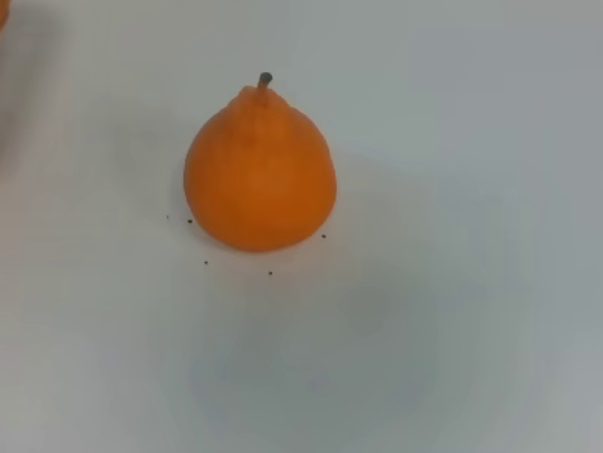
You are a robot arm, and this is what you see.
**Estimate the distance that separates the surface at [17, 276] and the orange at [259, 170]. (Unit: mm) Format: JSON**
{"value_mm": 145}

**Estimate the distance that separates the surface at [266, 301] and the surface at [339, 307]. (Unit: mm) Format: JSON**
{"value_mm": 38}

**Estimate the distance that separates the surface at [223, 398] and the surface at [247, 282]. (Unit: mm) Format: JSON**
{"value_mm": 73}

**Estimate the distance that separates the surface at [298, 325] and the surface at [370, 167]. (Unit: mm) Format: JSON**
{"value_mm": 123}

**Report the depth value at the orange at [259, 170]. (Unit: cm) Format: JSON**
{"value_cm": 46.3}

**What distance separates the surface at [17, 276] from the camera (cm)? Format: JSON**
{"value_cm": 49.4}

